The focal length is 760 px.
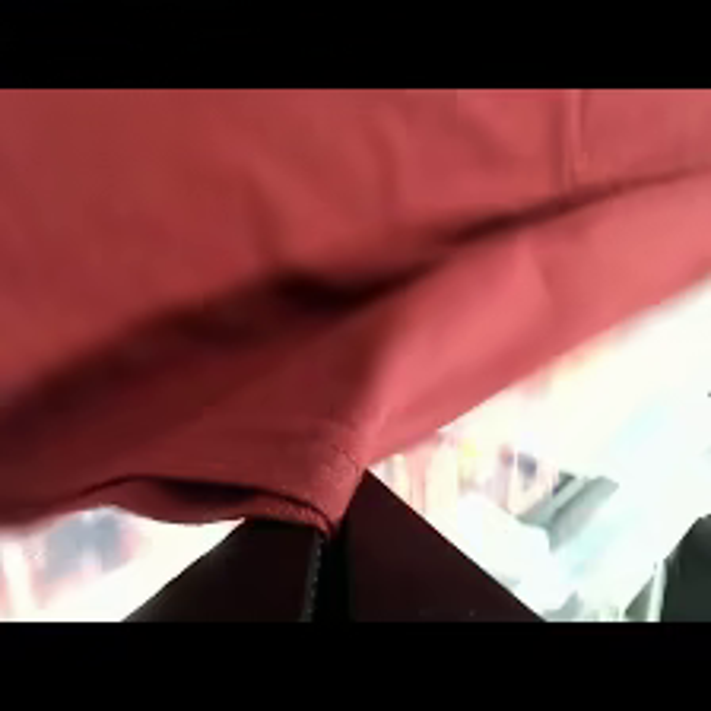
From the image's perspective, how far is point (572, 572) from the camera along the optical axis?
580 mm

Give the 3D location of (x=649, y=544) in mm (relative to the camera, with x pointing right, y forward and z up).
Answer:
(286, 685, -159)

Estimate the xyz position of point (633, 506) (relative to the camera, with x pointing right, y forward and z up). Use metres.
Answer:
(0.251, 0.633, -0.115)

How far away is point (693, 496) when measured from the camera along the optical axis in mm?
739

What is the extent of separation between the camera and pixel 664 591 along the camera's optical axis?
0.733m

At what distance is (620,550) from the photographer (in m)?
0.642

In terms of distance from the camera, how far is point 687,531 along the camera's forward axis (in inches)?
28.69

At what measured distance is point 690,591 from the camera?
720 millimetres

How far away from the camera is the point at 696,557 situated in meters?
0.716

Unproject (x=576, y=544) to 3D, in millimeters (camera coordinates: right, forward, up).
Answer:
(184, 574, -133)

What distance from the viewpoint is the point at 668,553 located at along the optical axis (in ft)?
2.329

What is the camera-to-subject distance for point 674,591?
2.391 feet
